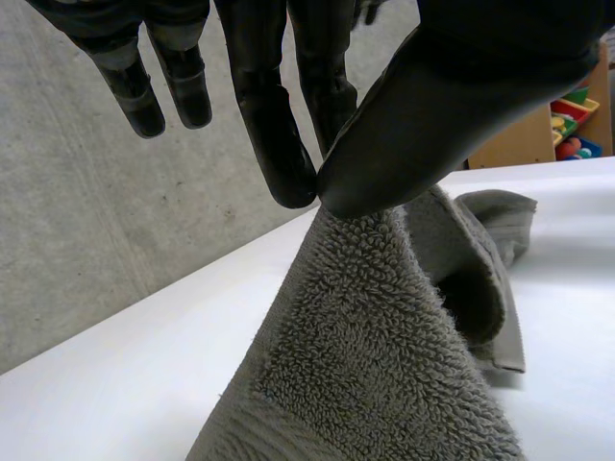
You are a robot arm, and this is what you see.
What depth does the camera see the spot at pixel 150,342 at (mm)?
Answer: 490
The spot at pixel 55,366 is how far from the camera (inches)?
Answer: 20.2
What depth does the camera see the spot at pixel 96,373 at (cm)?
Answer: 45.6
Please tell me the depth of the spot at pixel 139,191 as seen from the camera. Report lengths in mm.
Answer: 664
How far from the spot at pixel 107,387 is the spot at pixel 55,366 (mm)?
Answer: 159
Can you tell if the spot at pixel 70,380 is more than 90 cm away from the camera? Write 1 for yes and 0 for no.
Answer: 0
